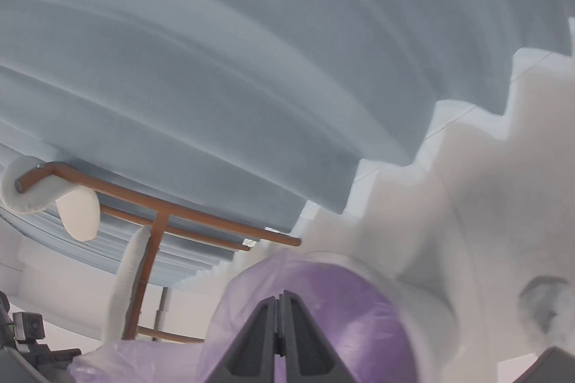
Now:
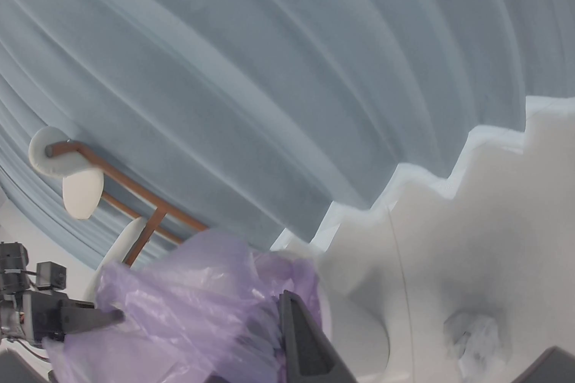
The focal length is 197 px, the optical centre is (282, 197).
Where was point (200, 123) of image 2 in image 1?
[177, 95]
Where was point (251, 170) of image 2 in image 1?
[256, 141]
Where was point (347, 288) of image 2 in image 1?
[398, 263]
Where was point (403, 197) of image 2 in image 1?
[449, 143]
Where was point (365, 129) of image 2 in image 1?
[395, 61]
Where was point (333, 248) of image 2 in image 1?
[370, 217]
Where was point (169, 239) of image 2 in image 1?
[185, 237]
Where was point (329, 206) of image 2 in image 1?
[358, 166]
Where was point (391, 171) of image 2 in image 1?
[430, 112]
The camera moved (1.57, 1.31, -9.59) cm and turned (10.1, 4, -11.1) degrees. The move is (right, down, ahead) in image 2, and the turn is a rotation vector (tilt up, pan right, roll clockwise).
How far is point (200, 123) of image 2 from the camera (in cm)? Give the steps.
Match in image 1: (177, 95)
Lens distortion: too large to triangulate
Depth by eye ≈ 36.2 cm
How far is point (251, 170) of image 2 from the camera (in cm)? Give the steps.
Match in image 1: (256, 141)
Lens distortion: small
Corrected for the turn = (256, 141) rotated by (-10.1, -4, 11.1) degrees = (251, 171)
Disparity in y = 171 - 170 = 1 px, too small to triangulate
Depth by eye ≈ 43.4 cm
